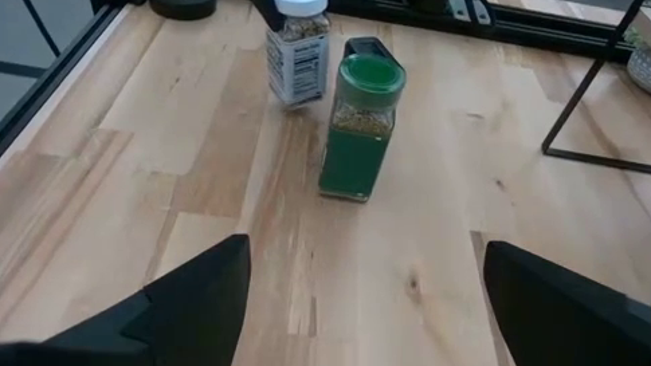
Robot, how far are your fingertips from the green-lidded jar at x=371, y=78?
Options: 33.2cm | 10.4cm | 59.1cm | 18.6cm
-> 18.6cm
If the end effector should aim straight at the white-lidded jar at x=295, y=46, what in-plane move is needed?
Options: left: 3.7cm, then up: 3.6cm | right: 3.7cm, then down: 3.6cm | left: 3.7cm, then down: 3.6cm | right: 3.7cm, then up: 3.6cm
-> left: 3.7cm, then up: 3.6cm
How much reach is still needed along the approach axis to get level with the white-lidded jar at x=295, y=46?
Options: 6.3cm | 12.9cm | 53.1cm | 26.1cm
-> 26.1cm
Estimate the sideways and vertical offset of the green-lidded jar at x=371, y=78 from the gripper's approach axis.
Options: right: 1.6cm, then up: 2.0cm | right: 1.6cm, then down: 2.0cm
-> right: 1.6cm, then up: 2.0cm
